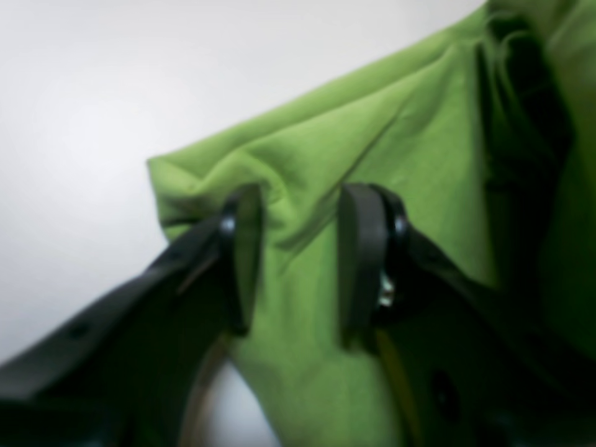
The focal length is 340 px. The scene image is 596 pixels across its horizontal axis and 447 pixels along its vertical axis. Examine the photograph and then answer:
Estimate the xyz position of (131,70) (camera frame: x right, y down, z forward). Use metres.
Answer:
(-0.053, -0.049, 0.109)

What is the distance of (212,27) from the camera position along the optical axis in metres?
0.120

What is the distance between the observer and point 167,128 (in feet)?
0.354

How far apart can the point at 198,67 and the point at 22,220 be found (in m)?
0.071

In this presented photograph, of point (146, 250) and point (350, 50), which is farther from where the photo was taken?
point (350, 50)

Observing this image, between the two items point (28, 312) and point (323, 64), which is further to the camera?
point (323, 64)

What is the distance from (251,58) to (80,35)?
0.054 meters

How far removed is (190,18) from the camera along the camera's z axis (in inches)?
4.66

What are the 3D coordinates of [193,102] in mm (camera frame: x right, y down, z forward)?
(-34, -40, 112)

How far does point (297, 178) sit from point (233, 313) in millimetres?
47

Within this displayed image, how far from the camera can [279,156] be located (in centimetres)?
11.1

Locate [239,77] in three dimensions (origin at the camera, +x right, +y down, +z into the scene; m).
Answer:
(-0.021, -0.051, 0.120)

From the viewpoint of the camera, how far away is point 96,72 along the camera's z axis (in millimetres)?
105

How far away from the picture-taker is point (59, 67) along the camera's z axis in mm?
102

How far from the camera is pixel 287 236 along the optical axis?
10.8cm

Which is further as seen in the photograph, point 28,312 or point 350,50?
point 350,50

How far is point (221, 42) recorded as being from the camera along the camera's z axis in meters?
0.121

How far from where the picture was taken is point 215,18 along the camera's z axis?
0.398 feet

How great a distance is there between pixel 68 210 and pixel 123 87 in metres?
0.042

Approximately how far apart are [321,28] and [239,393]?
13.6 cm

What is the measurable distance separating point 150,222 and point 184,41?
6.4 cm
